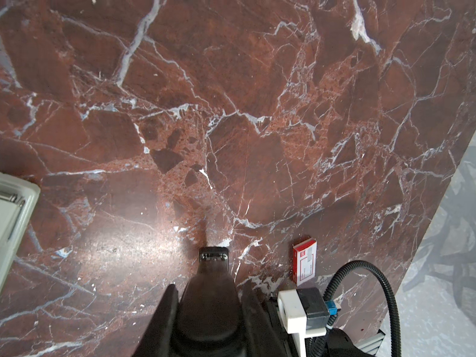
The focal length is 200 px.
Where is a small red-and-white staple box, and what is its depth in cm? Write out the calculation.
Location: (304, 261)
Edge pixels: (304, 239), (304, 282)
Apparent size = 282 - 239 = 43 px
Physical size ≈ 7.4 cm
Distance = focal length × physical size / apparent size = 200 × 7.4 / 43 = 34.4 cm
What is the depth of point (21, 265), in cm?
18.5
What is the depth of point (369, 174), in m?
0.339
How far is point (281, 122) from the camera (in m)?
0.242
